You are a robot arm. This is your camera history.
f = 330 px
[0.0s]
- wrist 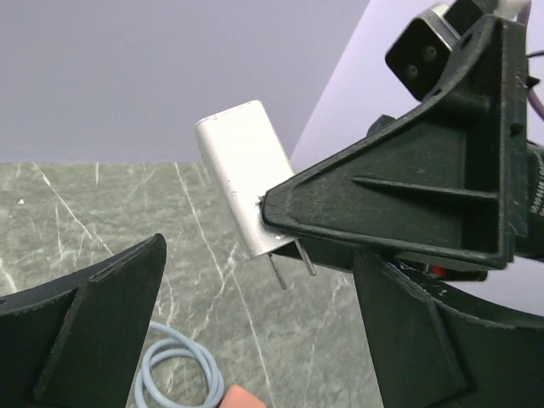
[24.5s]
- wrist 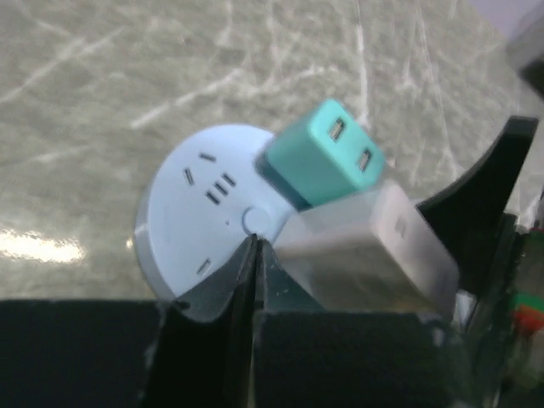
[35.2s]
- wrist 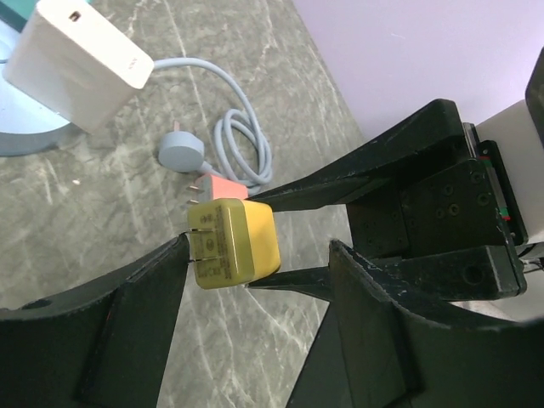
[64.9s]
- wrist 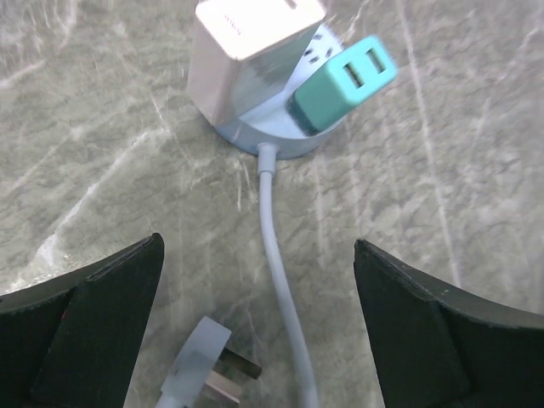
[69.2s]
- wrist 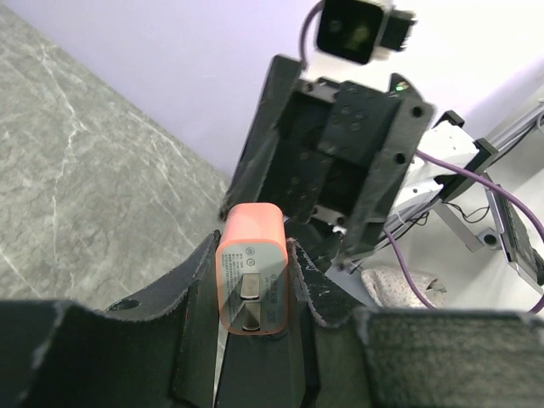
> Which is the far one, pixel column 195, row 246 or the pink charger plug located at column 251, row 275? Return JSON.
{"result": "pixel column 195, row 246"}
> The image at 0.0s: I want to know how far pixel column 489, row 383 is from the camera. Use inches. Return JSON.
{"result_in": 2.4}
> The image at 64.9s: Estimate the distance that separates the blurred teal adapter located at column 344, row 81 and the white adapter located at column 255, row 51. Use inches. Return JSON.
{"result_in": 1.8}
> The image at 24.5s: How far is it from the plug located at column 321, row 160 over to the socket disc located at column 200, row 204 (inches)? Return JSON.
{"result_in": 2.1}
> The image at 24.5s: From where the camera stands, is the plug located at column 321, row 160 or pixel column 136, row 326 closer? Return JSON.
{"result": "pixel column 136, row 326"}
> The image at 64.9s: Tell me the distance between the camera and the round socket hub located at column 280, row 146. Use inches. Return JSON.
{"result_in": 7.9}
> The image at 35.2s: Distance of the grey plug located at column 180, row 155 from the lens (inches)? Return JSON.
{"result_in": 10.6}
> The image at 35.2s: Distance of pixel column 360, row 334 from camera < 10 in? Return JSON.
{"result": true}
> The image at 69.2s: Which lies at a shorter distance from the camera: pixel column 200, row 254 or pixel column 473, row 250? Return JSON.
{"result": "pixel column 200, row 254"}
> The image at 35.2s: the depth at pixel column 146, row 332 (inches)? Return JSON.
{"result_in": 3.9}
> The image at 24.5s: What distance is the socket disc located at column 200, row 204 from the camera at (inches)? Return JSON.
{"result_in": 5.5}
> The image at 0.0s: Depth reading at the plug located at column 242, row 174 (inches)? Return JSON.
{"result_in": 4.7}
